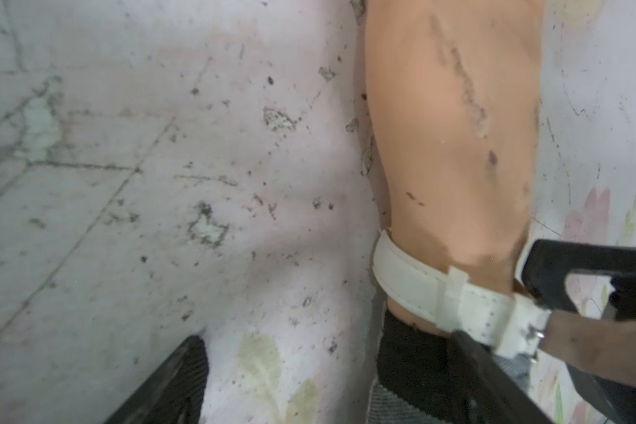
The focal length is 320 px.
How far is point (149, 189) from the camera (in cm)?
8.4
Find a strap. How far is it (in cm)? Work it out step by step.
Position in the image: (504, 320)
Opposite edges: (441, 329), (467, 274)
Size in the image = √((467 - 441)² + (329 - 274)²) = 61 px
Real size ≈ 1.9 cm
Distance from the camera = focal length × real size / size in the image = 320 × 1.9 / 61 = 10.0 cm
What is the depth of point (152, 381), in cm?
7.4
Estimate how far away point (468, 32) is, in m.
0.100
